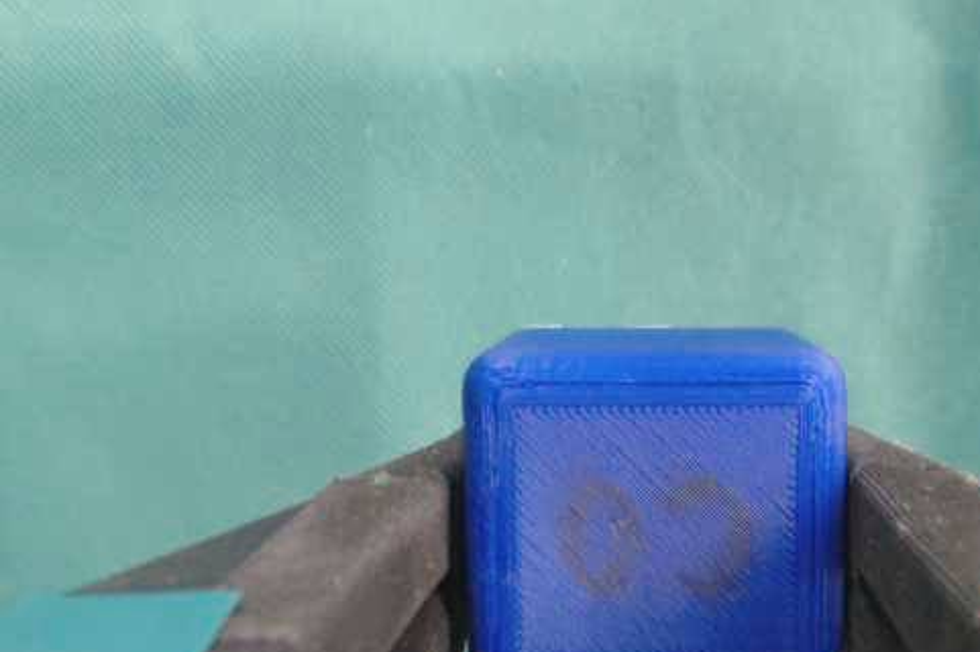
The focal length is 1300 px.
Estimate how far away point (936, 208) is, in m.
0.259
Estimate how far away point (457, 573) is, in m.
0.140
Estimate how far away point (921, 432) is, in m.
0.262
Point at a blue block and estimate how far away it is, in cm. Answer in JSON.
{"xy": [652, 514], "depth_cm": 13.5}
